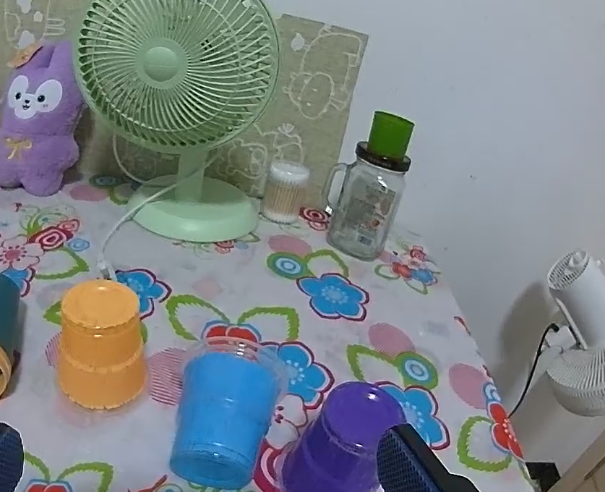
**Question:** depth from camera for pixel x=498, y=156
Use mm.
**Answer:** 692 mm

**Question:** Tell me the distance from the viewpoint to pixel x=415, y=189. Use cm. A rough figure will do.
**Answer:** 71 cm

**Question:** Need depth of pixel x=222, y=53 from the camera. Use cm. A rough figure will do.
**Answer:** 39 cm

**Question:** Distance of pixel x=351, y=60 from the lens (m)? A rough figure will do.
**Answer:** 0.61 m

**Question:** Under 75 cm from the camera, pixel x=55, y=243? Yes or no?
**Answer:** yes

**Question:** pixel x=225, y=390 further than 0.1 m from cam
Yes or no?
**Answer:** yes

